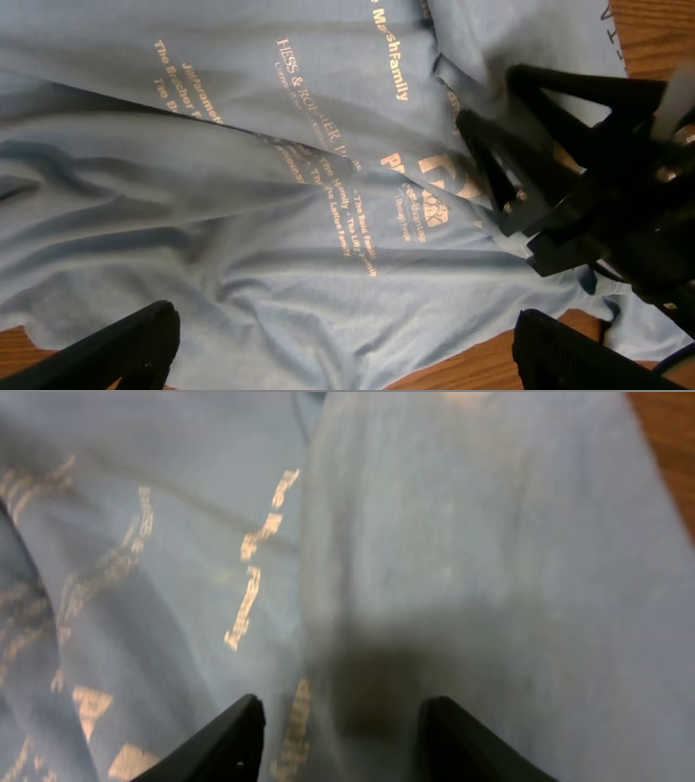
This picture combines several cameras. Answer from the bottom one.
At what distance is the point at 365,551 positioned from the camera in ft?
0.42

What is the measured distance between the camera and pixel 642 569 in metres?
0.11

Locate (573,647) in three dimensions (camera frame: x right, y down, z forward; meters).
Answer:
(0.069, 0.019, 0.105)

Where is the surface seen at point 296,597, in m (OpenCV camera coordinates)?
(-0.017, 0.004, 0.128)

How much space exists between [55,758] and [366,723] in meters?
0.11

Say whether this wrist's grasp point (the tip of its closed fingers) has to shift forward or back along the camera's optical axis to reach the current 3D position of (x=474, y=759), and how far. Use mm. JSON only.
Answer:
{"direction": "back", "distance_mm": 32}

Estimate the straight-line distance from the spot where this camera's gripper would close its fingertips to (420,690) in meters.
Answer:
0.03

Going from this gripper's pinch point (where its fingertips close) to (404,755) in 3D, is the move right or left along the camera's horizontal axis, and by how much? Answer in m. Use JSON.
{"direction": "right", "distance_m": 0.018}

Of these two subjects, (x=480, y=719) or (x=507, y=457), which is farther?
(x=507, y=457)

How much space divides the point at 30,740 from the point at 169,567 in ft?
0.26

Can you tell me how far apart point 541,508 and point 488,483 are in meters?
0.02

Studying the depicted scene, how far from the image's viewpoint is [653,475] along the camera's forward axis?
120mm

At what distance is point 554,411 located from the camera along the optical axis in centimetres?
13.6

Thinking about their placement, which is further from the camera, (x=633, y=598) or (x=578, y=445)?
(x=578, y=445)

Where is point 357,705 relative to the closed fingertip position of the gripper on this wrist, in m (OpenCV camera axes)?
(0.004, 0.003, 0.016)

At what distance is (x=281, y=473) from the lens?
150mm

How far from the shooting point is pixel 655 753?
0.09 m

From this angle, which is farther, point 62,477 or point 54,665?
point 62,477

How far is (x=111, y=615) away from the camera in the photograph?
0.460 feet

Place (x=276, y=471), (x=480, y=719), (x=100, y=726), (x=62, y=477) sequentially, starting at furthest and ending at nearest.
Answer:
(x=62, y=477)
(x=276, y=471)
(x=100, y=726)
(x=480, y=719)

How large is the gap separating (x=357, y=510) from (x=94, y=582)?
0.11 meters

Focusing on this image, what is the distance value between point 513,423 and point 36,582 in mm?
213

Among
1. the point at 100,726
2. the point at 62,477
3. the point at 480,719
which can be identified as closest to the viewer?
the point at 480,719

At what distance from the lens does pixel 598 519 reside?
118 mm

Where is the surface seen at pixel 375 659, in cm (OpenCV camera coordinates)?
(1.0, 2.4, 11.5)

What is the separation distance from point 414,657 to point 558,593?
50 millimetres

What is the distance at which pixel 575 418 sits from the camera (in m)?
0.13
